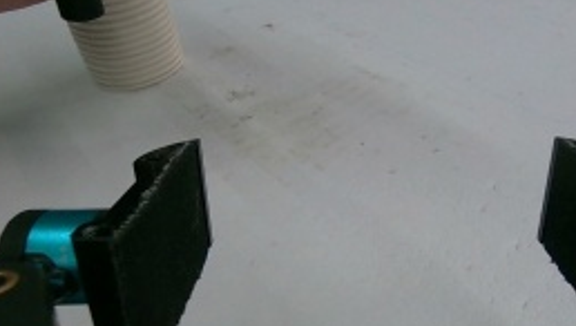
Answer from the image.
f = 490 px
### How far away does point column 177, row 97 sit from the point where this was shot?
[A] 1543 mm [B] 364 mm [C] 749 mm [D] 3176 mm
[B] 364 mm

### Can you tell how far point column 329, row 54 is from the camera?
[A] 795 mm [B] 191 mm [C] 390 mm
[C] 390 mm

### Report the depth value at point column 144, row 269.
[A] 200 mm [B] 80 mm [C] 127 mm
[B] 80 mm

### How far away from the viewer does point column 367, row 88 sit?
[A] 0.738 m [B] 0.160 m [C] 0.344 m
[C] 0.344 m

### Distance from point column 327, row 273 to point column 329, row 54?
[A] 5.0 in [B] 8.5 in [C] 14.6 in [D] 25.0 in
[B] 8.5 in

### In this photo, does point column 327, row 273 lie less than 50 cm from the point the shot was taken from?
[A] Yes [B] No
[A] Yes

